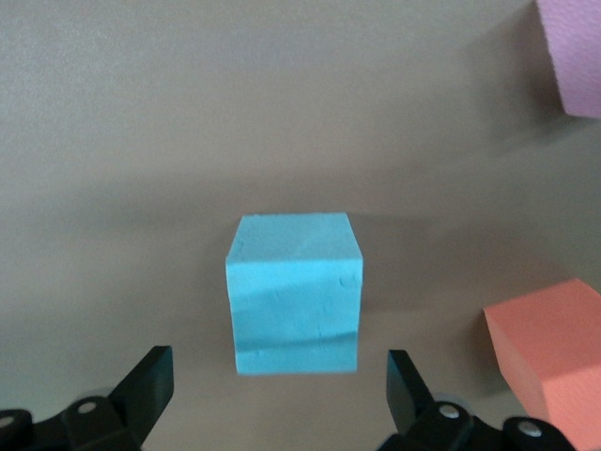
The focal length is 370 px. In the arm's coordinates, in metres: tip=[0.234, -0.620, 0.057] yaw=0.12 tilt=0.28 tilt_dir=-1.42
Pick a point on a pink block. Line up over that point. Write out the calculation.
Pink block: at (575, 52)
Spot straight below the gripper: (280, 367)
Error right in the image: about 0.136 m
Error up in the image: about 0.131 m
Image right, in the arm's axes = (cos(yaw), sin(yaw)) = (cos(0.12), sin(0.12)) = (0.993, 0.120)
Image up, in the arm's axes = (-sin(yaw), cos(yaw)) = (-0.120, 0.993)
Move = error right * image right + error up * image up = 0.136 * (0.993, 0.120) + 0.131 * (-0.120, 0.993) = (0.119, 0.146) m
New position = tip + move = (0.234, -0.620) + (0.119, 0.146) = (0.353, -0.474) m
Distance to move = sqrt(0.119^2 + 0.146^2) = 0.188 m
Already lined up (within 0.02 m)? 0.188 >= 0.02, so no
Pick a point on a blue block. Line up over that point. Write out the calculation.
Blue block: at (294, 293)
Spot straight below the gripper: (280, 367)
Error right in the image: about 0.008 m
Error up in the image: about 0.037 m
Image right, in the arm's axes = (cos(yaw), sin(yaw)) = (cos(0.12), sin(0.12)) = (0.993, 0.120)
Image up, in the arm's axes = (-sin(yaw), cos(yaw)) = (-0.120, 0.993)
Move = error right * image right + error up * image up = 0.008 * (0.993, 0.120) + 0.037 * (-0.120, 0.993) = (0.004, 0.038) m
New position = tip + move = (0.234, -0.620) + (0.004, 0.038) = (0.238, -0.582) m
Distance to move = sqrt(0.004^2 + 0.038^2) = 0.038 m
Already lined up (within 0.02 m)? 0.038 >= 0.02, so no
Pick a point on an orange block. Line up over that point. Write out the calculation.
Orange block: at (554, 358)
Spot straight below the gripper: (280, 367)
Error right in the image: about 0.137 m
Error up in the image: about -0.011 m (measured in the arm's xy plane; from this camera angle, the point appears above the landing spot)
Image right, in the arm's axes = (cos(yaw), sin(yaw)) = (cos(0.12), sin(0.12)) = (0.993, 0.120)
Image up, in the arm's axes = (-sin(yaw), cos(yaw)) = (-0.120, 0.993)
Move = error right * image right + error up * image up = 0.137 * (0.993, 0.120) + (-0.011) * (-0.120, 0.993) = (0.137, 0.006) m
New position = tip + move = (0.234, -0.620) + (0.137, 0.006) = (0.371, -0.614) m
Distance to move = sqrt(0.137^2 + 0.006^2) = 0.137 m
Already lined up (within 0.02 m)? 0.137 >= 0.02, so no
